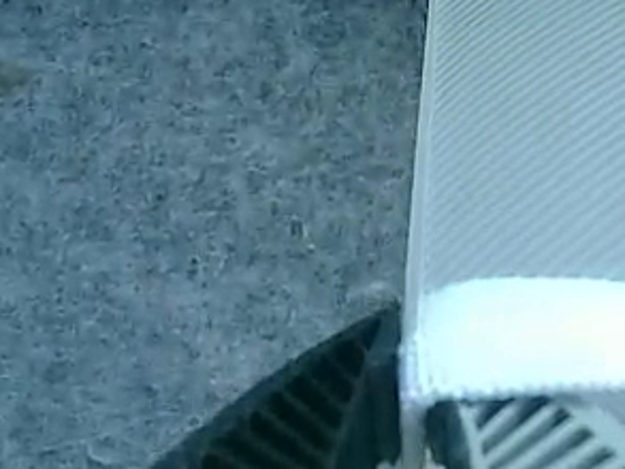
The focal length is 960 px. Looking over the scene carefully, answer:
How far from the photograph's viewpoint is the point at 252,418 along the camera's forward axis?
4.34 inches

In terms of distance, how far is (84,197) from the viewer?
281 mm

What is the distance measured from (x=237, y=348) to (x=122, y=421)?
38mm

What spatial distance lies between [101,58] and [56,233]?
0.05m

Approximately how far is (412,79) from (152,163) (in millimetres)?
77

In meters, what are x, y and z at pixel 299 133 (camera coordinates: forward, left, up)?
(0.269, 0.004, 0.028)

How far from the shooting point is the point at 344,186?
267mm

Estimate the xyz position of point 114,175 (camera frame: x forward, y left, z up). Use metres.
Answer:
(0.279, 0.055, 0.017)

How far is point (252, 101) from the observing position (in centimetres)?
27.1

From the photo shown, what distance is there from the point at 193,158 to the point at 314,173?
0.113 ft

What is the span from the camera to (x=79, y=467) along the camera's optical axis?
0.28 meters

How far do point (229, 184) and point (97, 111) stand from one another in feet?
0.14

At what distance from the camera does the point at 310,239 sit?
0.27 m

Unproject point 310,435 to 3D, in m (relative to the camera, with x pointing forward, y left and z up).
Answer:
(0.110, 0.000, -0.023)

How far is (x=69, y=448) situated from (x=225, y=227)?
0.247 ft

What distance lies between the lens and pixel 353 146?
26.6 centimetres

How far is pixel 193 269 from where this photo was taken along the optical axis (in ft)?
0.90

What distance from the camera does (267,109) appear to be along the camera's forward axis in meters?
0.27
